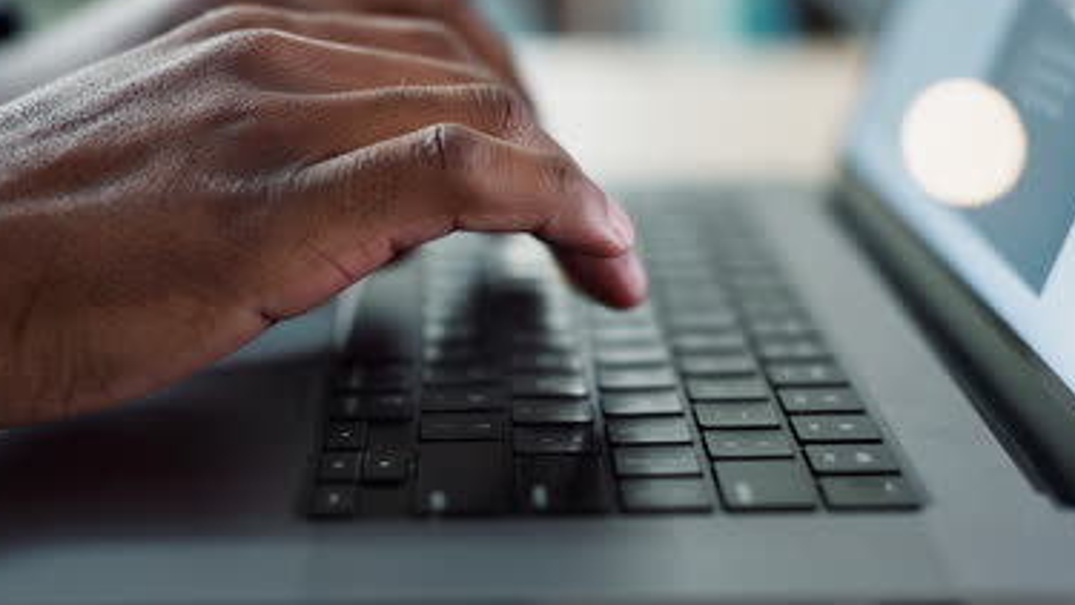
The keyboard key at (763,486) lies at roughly 13.9 inches from the camera.
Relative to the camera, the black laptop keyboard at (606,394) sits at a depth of 15.5 inches.
